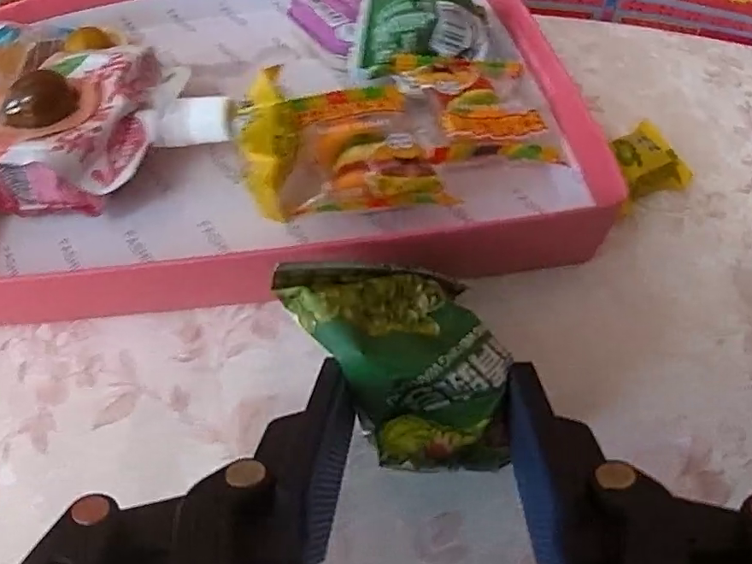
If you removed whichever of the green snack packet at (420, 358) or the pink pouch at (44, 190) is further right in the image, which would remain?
The pink pouch.
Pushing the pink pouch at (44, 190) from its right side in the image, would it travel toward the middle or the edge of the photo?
The edge.
